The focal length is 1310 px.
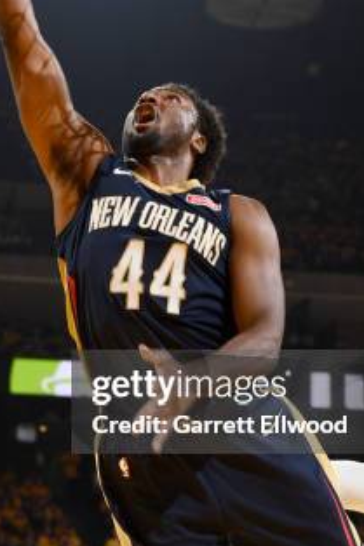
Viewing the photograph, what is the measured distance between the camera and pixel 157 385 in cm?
321

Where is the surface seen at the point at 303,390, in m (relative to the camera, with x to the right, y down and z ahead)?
(1.04, 1.00, 11.30)

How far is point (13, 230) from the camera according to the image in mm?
18489

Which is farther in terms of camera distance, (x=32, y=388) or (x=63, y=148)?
(x=32, y=388)

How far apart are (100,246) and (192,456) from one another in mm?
601

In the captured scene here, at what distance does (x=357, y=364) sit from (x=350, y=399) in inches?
82.2

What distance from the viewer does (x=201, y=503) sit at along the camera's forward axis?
10.7 feet

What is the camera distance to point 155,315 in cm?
335

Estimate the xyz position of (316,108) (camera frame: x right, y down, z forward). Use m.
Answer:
(2.08, -2.56, 20.33)

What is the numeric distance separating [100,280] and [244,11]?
14004 millimetres

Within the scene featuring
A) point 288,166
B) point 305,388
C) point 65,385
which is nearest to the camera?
point 305,388

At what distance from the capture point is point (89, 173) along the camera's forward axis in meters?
3.60

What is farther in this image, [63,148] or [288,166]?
[288,166]

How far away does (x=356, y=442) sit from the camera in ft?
31.9

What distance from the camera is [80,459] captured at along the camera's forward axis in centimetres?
1723

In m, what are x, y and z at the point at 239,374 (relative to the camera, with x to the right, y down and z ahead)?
(0.14, 0.25, 3.24)

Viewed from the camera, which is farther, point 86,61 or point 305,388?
point 86,61

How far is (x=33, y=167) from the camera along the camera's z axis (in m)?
18.9

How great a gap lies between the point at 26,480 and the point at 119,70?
622 centimetres

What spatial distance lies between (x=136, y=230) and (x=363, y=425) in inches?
315

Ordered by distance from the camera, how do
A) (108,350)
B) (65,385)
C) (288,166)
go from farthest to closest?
(288,166), (65,385), (108,350)

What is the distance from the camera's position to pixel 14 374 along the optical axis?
16.4 m

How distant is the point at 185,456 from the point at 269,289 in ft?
1.59
